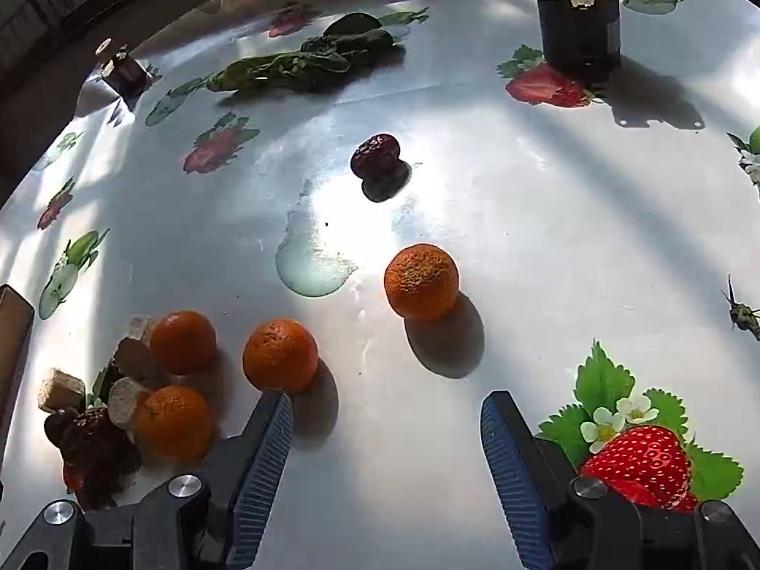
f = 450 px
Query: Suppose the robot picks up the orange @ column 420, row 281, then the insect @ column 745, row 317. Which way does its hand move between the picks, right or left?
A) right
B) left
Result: A
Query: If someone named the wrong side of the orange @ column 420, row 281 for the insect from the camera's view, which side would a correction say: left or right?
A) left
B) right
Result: B
